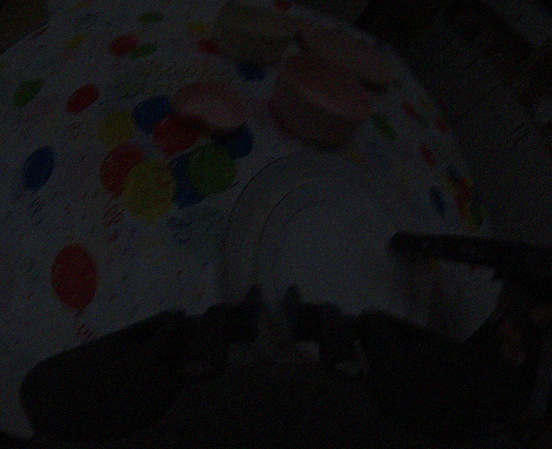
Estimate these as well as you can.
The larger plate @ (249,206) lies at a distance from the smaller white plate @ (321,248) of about 6.6 centimeters.
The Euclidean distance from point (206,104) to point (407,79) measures 53.2 centimeters.
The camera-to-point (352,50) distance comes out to 41.2 centimeters.
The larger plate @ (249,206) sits 18.1 centimeters from the camera.
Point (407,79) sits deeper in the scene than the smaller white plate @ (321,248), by 29.5 centimeters.
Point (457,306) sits 27.6 centimeters from the camera.
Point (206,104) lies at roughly 23.9 centimeters from the camera.
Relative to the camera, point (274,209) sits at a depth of 19.2 centimeters.
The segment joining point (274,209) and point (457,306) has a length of 29.1 centimeters.
